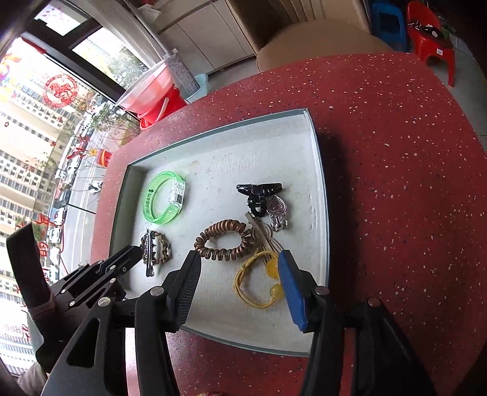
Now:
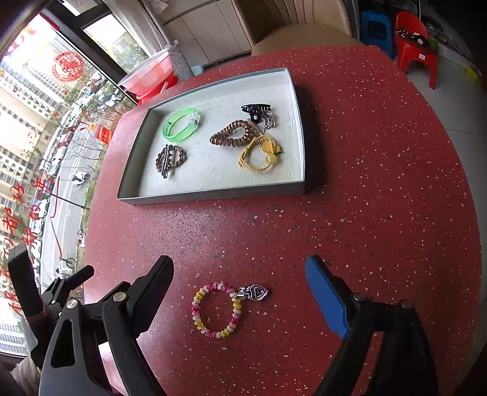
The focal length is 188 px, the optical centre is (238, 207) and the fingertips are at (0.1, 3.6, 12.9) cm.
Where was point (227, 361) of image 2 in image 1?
out of view
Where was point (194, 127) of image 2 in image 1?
[177, 208]
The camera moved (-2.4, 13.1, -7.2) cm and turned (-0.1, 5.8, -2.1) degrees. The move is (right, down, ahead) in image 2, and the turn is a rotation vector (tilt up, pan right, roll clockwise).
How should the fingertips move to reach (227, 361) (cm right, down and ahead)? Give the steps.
Same point in image 1: out of view, so can't triangulate
Depth by eye ≈ 17.2 cm
Right of the camera ≈ -1.4 cm
Down from the camera ≈ 18.8 cm
Offset = (right, down, depth) - fingertips = (-1.4, 18.8, 17.2) - (0.1, 3.6, 12.9) = (-1.5, 15.2, 4.3) cm
Between the fingers? no
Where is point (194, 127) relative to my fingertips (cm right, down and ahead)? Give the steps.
Same point in image 1: (177, 208)
Lens distortion: too large to triangulate
Depth by eye ≈ 29.0 cm
Right of the camera ≈ -7.5 cm
Down from the camera ≈ -13.5 cm
Offset = (right, down, depth) - fingertips = (-7.5, -13.5, 29.0) - (0.1, 3.6, 12.9) = (-7.6, -17.1, 16.1) cm
Between the fingers? no
